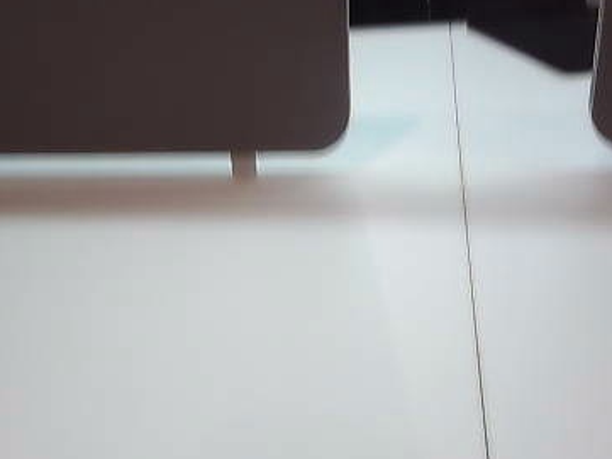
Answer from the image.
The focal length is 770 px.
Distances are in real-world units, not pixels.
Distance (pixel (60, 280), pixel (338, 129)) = 279 mm
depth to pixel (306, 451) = 368 mm
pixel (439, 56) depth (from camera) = 1159 mm
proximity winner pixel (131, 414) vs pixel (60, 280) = pixel (131, 414)
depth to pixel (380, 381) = 418 mm
